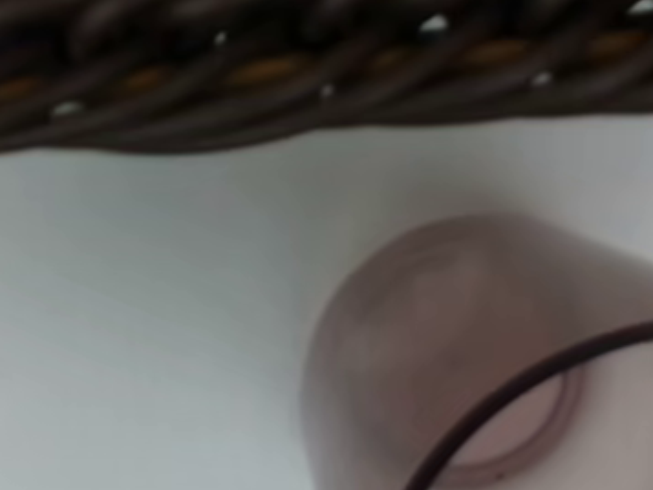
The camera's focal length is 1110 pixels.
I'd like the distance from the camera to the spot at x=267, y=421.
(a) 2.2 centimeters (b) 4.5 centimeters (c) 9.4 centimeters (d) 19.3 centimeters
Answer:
d
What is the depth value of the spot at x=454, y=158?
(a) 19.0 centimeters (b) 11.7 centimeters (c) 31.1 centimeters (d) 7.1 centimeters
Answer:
a
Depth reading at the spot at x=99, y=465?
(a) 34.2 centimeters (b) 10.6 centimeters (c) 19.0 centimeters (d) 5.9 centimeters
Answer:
c
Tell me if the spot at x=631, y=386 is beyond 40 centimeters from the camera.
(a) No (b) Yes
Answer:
a
